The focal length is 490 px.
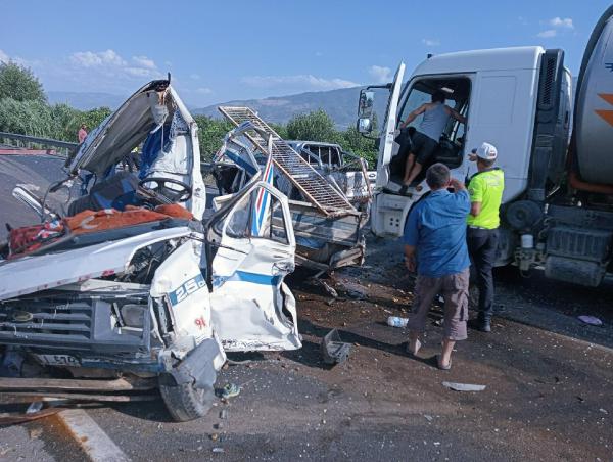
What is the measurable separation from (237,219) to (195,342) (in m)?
1.07

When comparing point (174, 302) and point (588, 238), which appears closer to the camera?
point (174, 302)

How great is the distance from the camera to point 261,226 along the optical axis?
4168 mm

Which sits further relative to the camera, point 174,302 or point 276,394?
point 276,394

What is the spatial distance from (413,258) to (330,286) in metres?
2.22

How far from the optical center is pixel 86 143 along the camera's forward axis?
497 centimetres

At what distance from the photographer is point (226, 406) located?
3.39 meters

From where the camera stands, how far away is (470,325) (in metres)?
5.26

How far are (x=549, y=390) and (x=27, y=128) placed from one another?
109ft

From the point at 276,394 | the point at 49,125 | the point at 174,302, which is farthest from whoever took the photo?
the point at 49,125

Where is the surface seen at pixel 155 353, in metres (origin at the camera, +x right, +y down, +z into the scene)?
(-0.89, 0.72, 2.92)

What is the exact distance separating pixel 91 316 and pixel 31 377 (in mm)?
825

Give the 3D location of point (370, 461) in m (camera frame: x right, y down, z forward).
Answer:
(0.37, 1.34, 2.88)

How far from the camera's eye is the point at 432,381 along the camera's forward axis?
3.98m

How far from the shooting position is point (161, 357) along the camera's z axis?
2.93 m

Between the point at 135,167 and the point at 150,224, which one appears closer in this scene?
the point at 150,224

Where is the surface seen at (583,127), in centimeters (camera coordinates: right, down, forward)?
(300, -112, 533)

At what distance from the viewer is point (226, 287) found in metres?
3.57

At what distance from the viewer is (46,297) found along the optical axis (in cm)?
292

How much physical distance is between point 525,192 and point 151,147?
4.23 meters

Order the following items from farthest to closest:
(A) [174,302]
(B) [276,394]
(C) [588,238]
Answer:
(C) [588,238], (B) [276,394], (A) [174,302]

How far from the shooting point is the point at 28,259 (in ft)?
10.2

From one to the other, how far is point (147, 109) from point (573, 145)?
15.4 feet
